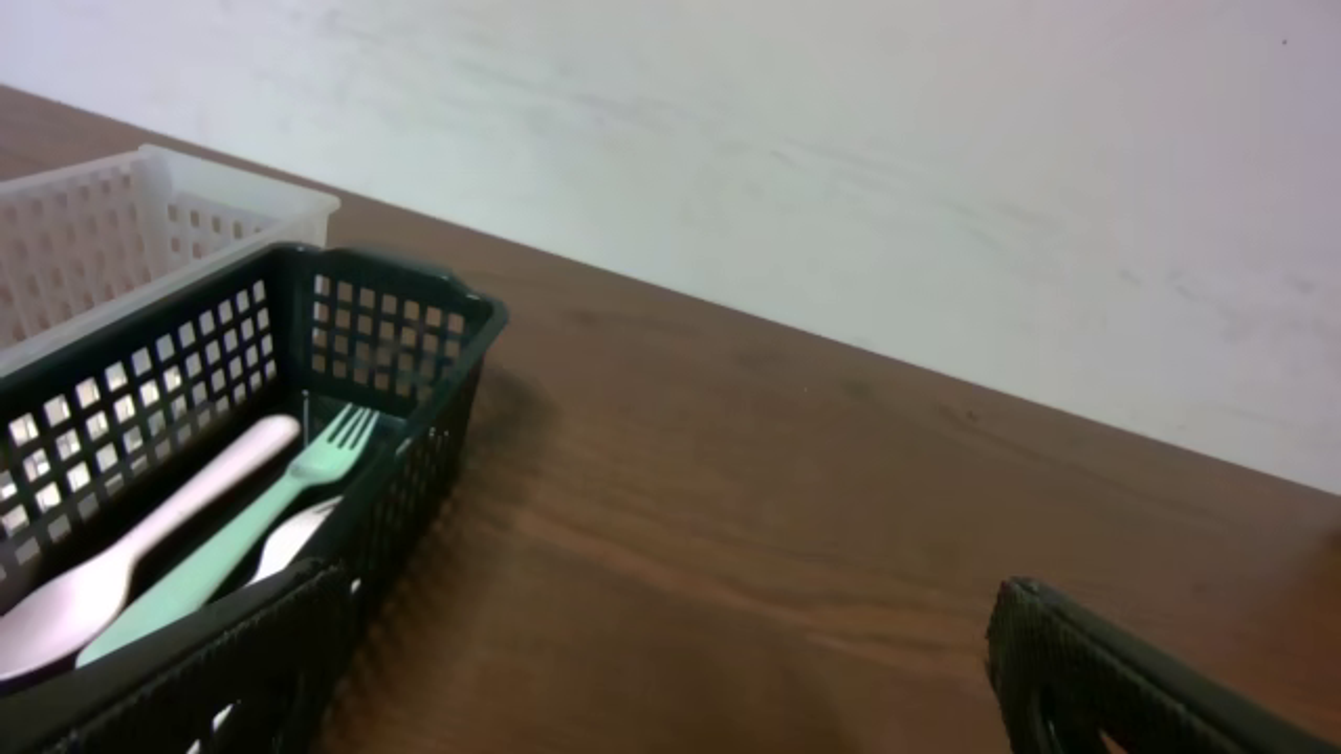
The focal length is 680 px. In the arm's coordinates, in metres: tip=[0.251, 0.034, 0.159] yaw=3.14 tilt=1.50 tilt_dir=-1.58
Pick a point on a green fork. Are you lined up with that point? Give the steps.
Green fork: pixel (254, 533)
Going straight down, the gripper lands: below the picture
Error right in the picture: about -0.146 m
Error up in the picture: about 0.147 m
Picture right, in the arm's axes = (cos(yaw), sin(yaw)) = (cos(3.14), sin(3.14)) = (-1.000, 0.002)
Picture up, in the arm's axes = (-sin(yaw), cos(yaw)) = (-0.002, -1.000)
Move = error right * picture right + error up * picture up = -0.146 * (-1.000, 0.002) + 0.147 * (-0.002, -1.000) = (0.146, -0.147) m
New position = tip + move = (0.251, 0.034) + (0.146, -0.147) = (0.397, -0.113) m
Distance to move = sqrt(0.146^2 + (-0.147)^2) = 0.207 m
Lined up (within 0.02 m)? 0.207 >= 0.02, so no
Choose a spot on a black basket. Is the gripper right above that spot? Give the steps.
Black basket: pixel (359, 334)
Going straight down, the gripper lands: below the picture
Error right in the picture: about -0.144 m
Error up in the picture: about 0.254 m
Picture right, in the arm's axes = (cos(yaw), sin(yaw)) = (cos(3.14), sin(3.14)) = (-1.000, 0.002)
Picture up, in the arm's axes = (-sin(yaw), cos(yaw)) = (-0.002, -1.000)
Move = error right * picture right + error up * picture up = -0.144 * (-1.000, 0.002) + 0.254 * (-0.002, -1.000) = (0.143, -0.254) m
New position = tip + move = (0.251, 0.034) + (0.143, -0.254) = (0.394, -0.220) m
Distance to move = sqrt(0.143^2 + (-0.254)^2) = 0.291 m
Lined up (within 0.02 m)? 0.291 >= 0.02, so no
